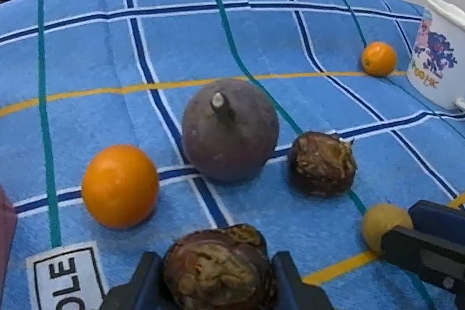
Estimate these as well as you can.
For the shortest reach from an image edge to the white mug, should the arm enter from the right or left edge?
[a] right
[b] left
a
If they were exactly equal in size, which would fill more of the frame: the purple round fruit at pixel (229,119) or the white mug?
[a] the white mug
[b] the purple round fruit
b
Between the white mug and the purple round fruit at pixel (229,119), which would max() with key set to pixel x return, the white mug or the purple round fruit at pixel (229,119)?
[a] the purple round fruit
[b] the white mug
b
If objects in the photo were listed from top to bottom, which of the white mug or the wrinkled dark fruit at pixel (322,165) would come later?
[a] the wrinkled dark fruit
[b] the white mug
a
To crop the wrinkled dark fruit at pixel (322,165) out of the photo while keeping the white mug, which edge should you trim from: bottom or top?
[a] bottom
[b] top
a
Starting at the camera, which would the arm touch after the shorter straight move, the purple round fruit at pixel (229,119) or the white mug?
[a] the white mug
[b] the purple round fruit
b
